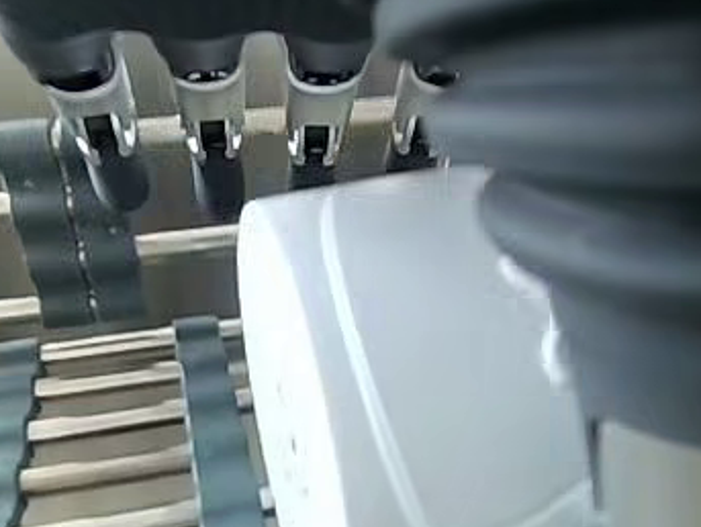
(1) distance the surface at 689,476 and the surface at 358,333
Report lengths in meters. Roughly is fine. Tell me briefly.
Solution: The distance from the surface at 689,476 to the surface at 358,333 is 0.04m.
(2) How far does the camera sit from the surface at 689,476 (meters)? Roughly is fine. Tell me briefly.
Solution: The surface at 689,476 lies at roughly 0.06m from the camera.
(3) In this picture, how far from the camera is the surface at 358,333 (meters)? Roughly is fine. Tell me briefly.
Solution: From where the picture was taken, the surface at 358,333 is about 0.08m away.
